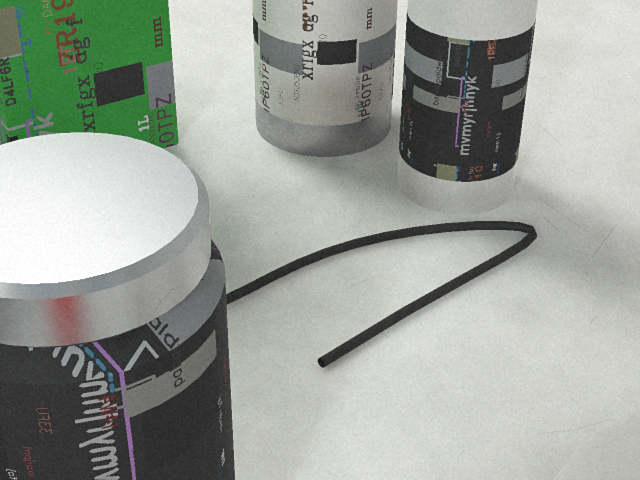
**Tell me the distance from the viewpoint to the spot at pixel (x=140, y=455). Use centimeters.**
Around 22 cm

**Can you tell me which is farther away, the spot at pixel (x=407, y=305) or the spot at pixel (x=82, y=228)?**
The spot at pixel (x=407, y=305)

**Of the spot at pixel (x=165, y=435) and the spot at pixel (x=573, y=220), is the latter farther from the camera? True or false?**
True

